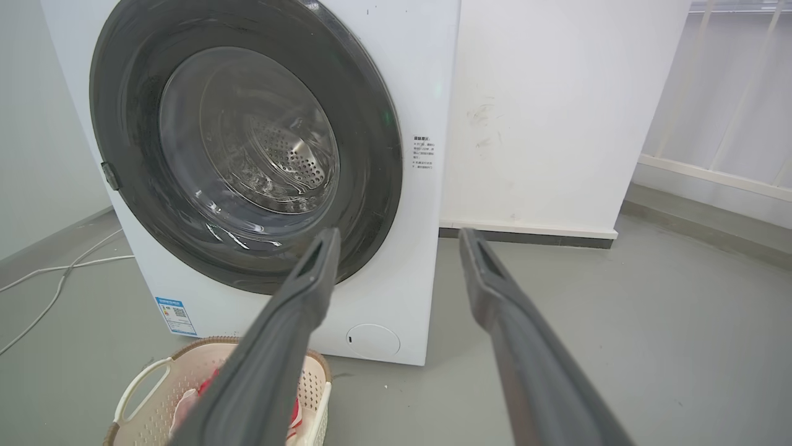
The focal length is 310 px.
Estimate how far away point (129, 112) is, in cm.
45.9
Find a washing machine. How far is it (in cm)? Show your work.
Location: (262, 104)
Edge pixels: (106, 182), (440, 182)
Size in the image = 440 - 106 = 334 px
Physical size ≈ 54.3 cm
Depth = focal length * physical size / size in the image = 310 * 54.3 / 334 = 50.4 cm
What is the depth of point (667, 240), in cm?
115.6
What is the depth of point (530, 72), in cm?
88.6
